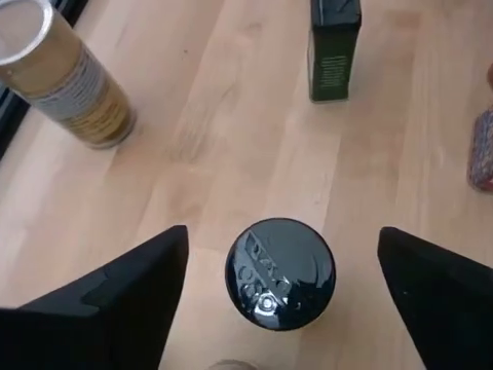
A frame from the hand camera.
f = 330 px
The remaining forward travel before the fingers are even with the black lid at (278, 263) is 14 millimeters.
